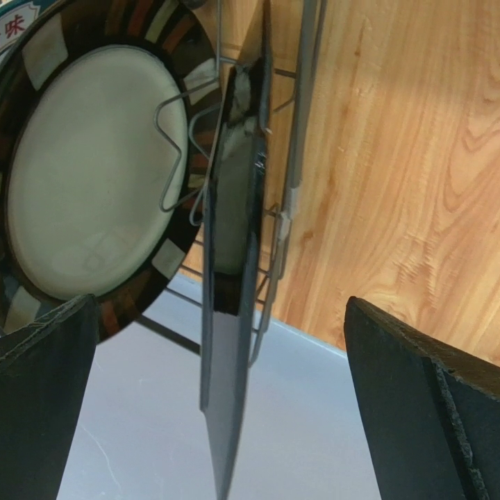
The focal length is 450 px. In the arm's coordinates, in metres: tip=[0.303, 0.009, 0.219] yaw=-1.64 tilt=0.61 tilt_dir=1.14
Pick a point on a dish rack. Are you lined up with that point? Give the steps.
Dish rack: at (280, 210)
Spot straight below the gripper: (406, 115)
Error right in the picture ≈ -0.078 m
Error up in the picture ≈ -0.098 m
Picture right, in the arm's axes = (cos(yaw), sin(yaw)) = (cos(-1.64), sin(-1.64)) = (-0.069, -0.998)
Picture up, in the arm's axes = (-sin(yaw), cos(yaw)) = (0.998, -0.069)
Move = error right * picture right + error up * picture up = -0.078 * (-0.069, -0.998) + (-0.098) * (0.998, -0.069) = (-0.092, 0.085) m
Target = tip + move = (0.303, 0.009) + (-0.092, 0.085) = (0.211, 0.094) m
Length of the move = sqrt((-0.092)^2 + 0.085^2) = 0.125 m
Lined up (within 0.02 m)? 0.125 >= 0.02, so no
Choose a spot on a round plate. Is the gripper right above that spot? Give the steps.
Round plate: at (86, 26)
Spot straight below the gripper: (406, 115)
Error right in the picture ≈ -0.124 m
Error up in the picture ≈ 0.061 m
Picture right, in the arm's axes = (cos(yaw), sin(yaw)) = (cos(-1.64), sin(-1.64)) = (-0.069, -0.998)
Picture up, in the arm's axes = (-sin(yaw), cos(yaw)) = (0.998, -0.069)
Move = error right * picture right + error up * picture up = -0.124 * (-0.069, -0.998) + 0.061 * (0.998, -0.069) = (0.069, 0.120) m
Target = tip + move = (0.303, 0.009) + (0.069, 0.120) = (0.372, 0.129) m
Length of the move = sqrt(0.069^2 + 0.120^2) = 0.138 m
Lined up (within 0.02 m)? 0.138 >= 0.02, so no
